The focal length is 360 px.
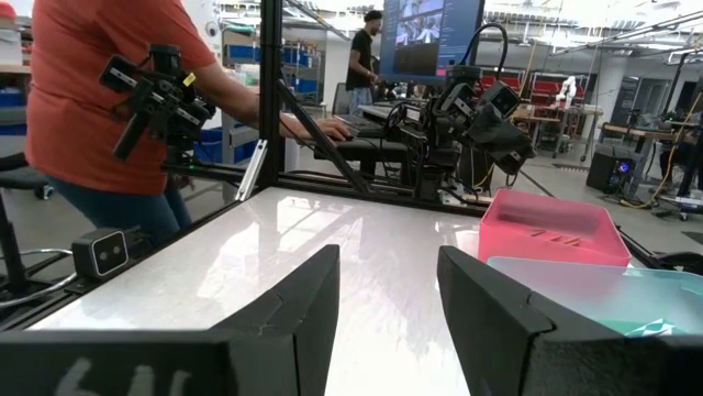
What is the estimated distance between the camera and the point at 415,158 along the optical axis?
764 millimetres

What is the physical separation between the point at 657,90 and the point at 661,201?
167.6 centimetres

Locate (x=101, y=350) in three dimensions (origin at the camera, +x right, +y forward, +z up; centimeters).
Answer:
(-2.5, 3.5, -1.5)

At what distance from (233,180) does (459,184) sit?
1.832 feet

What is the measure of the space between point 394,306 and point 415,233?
0.243 m

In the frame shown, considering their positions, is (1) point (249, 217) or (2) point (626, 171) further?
(2) point (626, 171)

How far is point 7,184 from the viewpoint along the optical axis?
1404 mm

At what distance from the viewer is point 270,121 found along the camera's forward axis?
30.10 inches

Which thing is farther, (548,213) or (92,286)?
(548,213)

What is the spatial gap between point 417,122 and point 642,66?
5.438 metres

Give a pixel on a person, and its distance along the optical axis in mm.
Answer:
(107,108), 724 mm

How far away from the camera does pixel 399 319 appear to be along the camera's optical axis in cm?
42.9

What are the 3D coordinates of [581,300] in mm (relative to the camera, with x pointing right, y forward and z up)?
(271, 424, -121)

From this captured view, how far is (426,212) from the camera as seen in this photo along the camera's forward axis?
0.790 meters

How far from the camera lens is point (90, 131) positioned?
2.383 feet

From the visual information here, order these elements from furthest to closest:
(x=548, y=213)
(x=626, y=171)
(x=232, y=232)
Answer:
1. (x=626, y=171)
2. (x=548, y=213)
3. (x=232, y=232)

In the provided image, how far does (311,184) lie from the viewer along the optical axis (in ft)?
2.909

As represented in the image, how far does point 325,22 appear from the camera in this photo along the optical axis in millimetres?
4640
